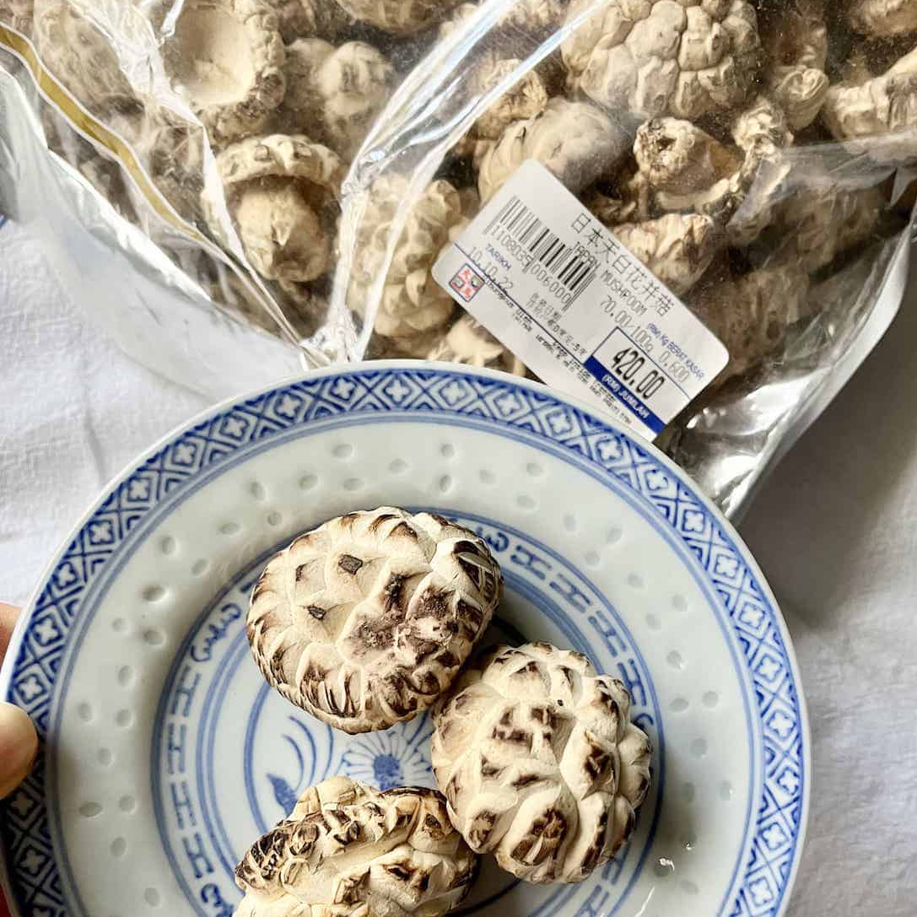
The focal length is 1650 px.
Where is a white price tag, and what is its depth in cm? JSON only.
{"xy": [578, 303], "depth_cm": 34.7}
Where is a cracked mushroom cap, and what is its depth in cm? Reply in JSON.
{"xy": [373, 616], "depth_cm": 32.6}
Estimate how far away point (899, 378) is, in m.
0.402
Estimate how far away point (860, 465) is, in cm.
40.4
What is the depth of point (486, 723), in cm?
32.5
